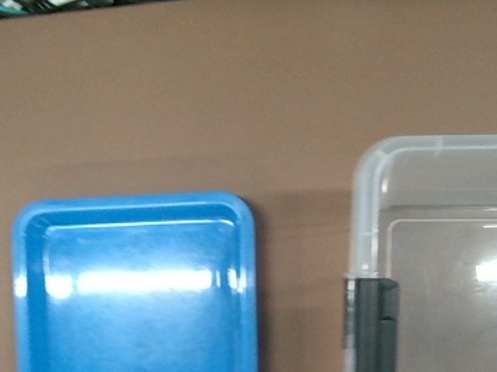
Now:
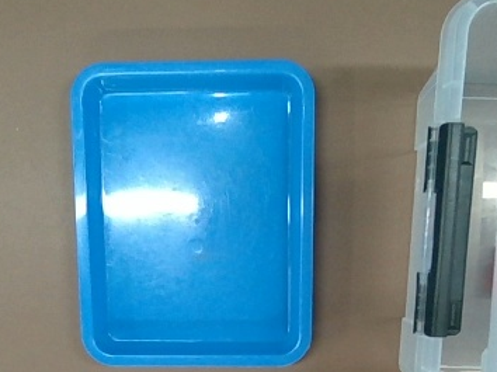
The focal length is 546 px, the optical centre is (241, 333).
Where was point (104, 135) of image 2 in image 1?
[49, 267]
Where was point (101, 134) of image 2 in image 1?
[46, 266]
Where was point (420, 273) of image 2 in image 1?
out of view
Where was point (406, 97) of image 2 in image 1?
hidden
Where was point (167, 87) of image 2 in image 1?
[109, 221]
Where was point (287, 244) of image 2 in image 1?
out of view
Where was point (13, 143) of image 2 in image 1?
out of view
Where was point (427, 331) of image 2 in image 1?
out of view
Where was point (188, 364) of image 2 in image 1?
out of view
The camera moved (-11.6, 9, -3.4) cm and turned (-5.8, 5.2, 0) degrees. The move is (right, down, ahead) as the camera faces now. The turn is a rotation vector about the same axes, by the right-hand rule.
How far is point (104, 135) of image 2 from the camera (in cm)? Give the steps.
In image 1: (49, 267)
Lens distortion: small
Corrected for the turn = (49, 267) rotated by (5.8, -5.2, 0) degrees = (-13, 206)
Disparity in x = -13 − 104 = -117 px
Pixels from centre = -13 − 241 = -254 px
Depth = (focal length × move right − pixels from centre × move ahead) / disparity = (546 × (-11.6) − (-254) × (-3.4)) / (-117) = (-6333.6 − 863.6) / (-117) = -7197.2 / (-117) = 61.5 cm
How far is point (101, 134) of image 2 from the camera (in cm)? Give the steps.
In image 1: (46, 266)
Lens distortion: small
Corrected for the turn = (46, 266) rotated by (5.8, -5.2, 0) degrees = (-16, 205)
Disparity in x = -16 − 101 = -117 px
Pixels from centre = -16 − 241 = -257 px
Depth = (focal length × move right − pixels from centre × move ahead) / disparity = (546 × (-11.6) − (-257) × (-3.4)) / (-117) = (-6333.6 − 873.8) / (-117) = -7207.4 / (-117) = 61.6 cm
